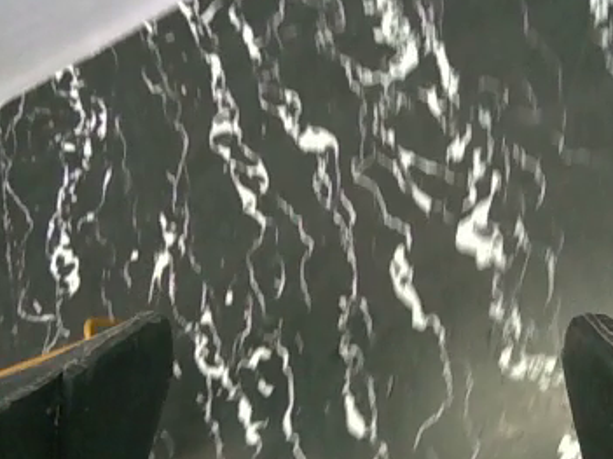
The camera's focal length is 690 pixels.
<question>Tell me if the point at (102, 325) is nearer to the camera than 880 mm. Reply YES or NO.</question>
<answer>YES.</answer>
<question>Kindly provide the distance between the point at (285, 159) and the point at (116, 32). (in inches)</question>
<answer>The distance is about 8.4 in.</answer>
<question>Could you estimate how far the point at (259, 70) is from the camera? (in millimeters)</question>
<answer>Depth: 522 mm.</answer>
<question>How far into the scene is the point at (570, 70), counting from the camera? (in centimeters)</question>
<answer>Maybe 41.1 cm.</answer>
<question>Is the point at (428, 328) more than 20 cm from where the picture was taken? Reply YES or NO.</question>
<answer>YES.</answer>
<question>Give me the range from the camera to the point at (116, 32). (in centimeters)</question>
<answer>59.9 cm.</answer>
